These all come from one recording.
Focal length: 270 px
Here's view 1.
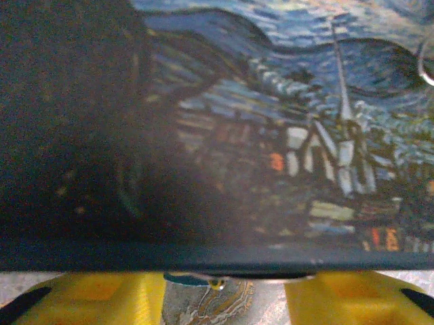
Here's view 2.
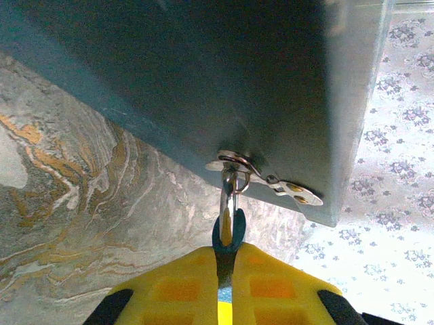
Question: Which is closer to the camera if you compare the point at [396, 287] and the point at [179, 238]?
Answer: point at [179, 238]

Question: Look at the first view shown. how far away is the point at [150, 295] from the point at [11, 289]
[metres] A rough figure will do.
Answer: 0.05

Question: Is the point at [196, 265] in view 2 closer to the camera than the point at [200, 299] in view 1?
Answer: Yes

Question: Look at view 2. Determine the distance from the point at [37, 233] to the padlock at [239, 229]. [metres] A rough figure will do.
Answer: 0.06

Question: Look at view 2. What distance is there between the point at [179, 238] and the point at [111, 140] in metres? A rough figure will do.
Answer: 0.08

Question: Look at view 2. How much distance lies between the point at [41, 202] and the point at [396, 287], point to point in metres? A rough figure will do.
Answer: 0.69

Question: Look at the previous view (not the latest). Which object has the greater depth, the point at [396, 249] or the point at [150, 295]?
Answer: point at [150, 295]

